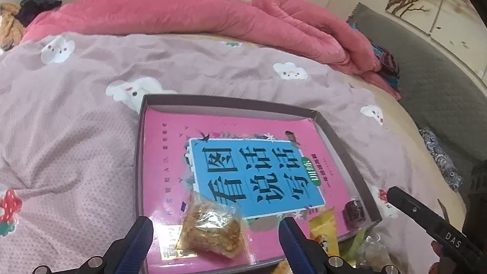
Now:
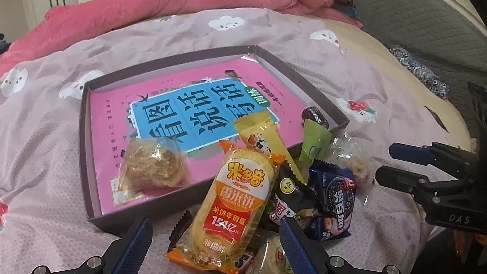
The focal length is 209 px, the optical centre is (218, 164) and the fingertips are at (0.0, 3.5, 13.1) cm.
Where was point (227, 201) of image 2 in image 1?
out of view
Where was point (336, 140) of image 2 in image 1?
[367, 238]
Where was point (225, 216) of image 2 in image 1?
out of view
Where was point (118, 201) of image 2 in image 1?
[167, 254]
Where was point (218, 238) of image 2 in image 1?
out of view
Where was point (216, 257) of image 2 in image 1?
out of view
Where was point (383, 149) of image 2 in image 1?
[397, 247]
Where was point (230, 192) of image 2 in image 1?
out of view
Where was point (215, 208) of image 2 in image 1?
out of view
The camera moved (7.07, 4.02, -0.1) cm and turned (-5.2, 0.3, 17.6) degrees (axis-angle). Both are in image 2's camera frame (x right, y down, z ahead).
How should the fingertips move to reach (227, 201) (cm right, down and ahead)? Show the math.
Match in image 1: out of view, so can't triangulate
Depth by eye ≈ 13.5 cm
Right of the camera = (x - centre x) · depth / focal length = (227 - 218) · 13.5 / 209 = 0.6 cm
Down from the camera = (y - centre y) · depth / focal length = (201 - 164) · 13.5 / 209 = 2.4 cm
Offset = (right, down, depth) - fingertips = (0.6, 2.4, 13.5) - (0.0, 3.5, 13.1) = (0.6, -1.1, 0.4) cm
Would closing now pinch that exact spot? maybe
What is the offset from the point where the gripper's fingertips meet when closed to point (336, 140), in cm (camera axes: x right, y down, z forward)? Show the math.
Match in image 1: (367, 238)
Lens distortion: too large to triangulate
Depth by eye ≈ 20.5 cm
Right of the camera ≈ 13.2 cm
Down from the camera ≈ -2.7 cm
Offset = (right, down, depth) - fingertips = (13.2, -2.7, 20.5) - (0.0, 3.5, 13.1) = (13.2, -6.2, 7.4) cm
Would closing now pinch that exact spot? no
